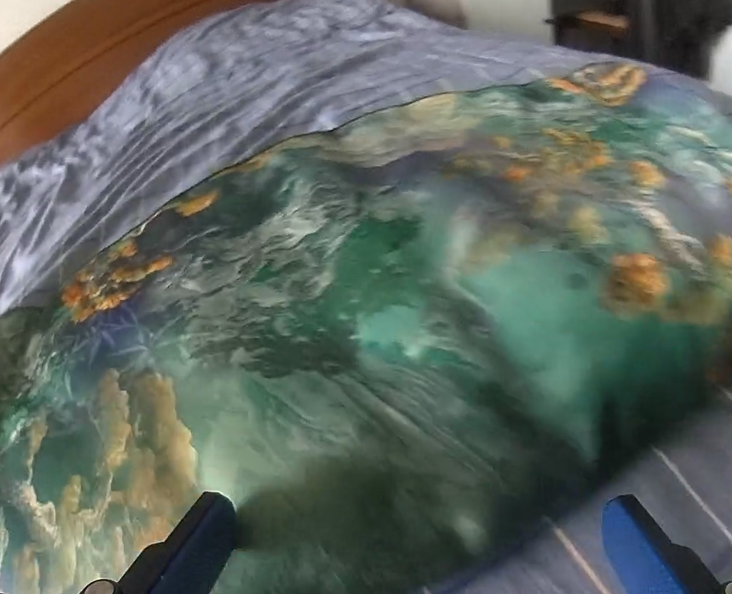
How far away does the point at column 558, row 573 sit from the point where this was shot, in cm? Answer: I'd say 11 cm.
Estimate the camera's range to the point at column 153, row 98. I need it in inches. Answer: The point at column 153, row 98 sits about 44 in away.
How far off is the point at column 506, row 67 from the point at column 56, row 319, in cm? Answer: I get 55 cm.
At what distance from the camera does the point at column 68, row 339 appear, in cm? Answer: The point at column 68, row 339 sits about 20 cm away.
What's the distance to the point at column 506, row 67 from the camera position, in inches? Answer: The depth is 20 in.
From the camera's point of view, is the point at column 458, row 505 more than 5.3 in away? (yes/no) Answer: no
